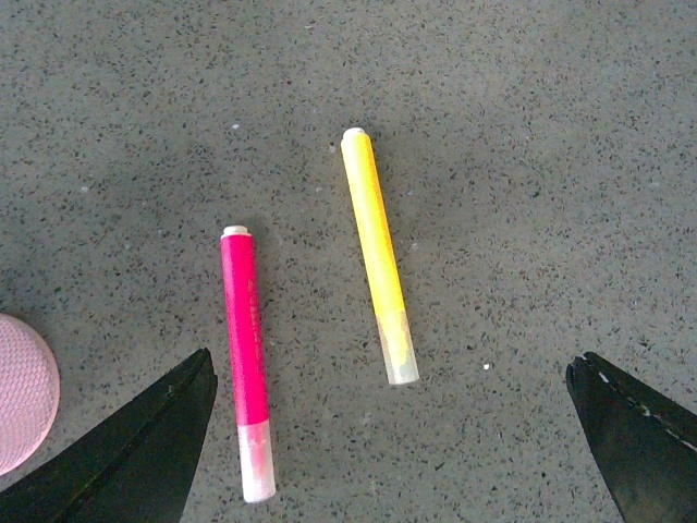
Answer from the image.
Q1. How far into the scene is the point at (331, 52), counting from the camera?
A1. 23.4 centimetres

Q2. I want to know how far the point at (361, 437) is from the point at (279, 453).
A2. 4.1 centimetres

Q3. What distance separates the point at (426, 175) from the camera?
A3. 22.8 centimetres

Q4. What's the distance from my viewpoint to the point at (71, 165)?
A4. 22.4 centimetres

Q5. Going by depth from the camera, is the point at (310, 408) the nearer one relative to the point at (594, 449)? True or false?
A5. false

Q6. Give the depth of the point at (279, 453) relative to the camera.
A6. 21.1 centimetres

